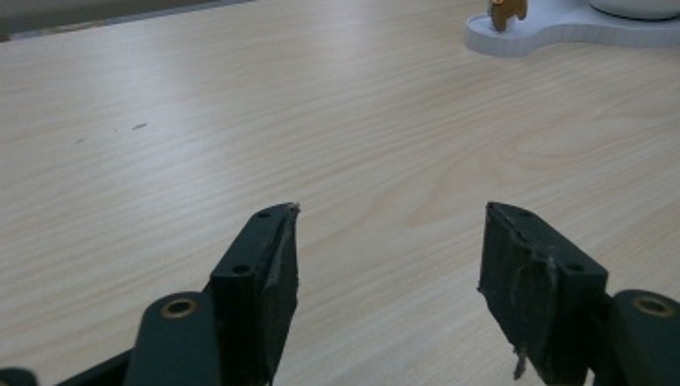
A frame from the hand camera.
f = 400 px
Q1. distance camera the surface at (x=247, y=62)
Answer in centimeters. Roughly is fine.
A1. roughly 32cm

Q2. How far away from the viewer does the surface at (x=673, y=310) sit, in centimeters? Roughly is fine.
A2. roughly 6cm

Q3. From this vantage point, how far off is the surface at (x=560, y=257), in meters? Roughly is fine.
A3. roughly 0.07m

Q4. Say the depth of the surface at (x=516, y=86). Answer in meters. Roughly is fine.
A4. roughly 0.28m

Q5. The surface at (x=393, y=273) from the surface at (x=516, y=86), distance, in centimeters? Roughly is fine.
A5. roughly 19cm

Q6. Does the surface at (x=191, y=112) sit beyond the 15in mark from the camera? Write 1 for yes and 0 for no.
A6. 0

